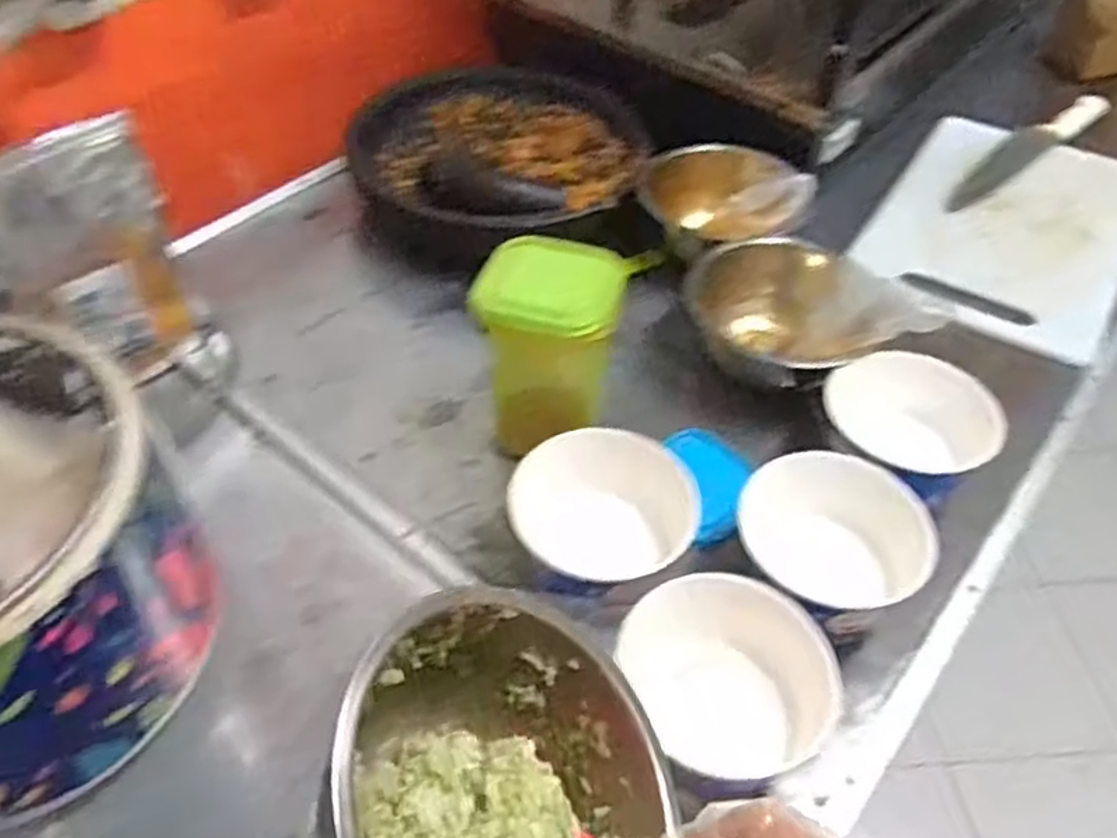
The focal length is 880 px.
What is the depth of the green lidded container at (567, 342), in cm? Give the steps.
Opposite edges: (526, 235), (525, 454)
True span ~ 16.9 cm
Apparent span = sqrt((526 - 525)**2 + (454 - 235)**2) = 219 px
Distance from the camera = focal length * true span / apparent span = 880 * 16.9 / 219 = 67.9 cm
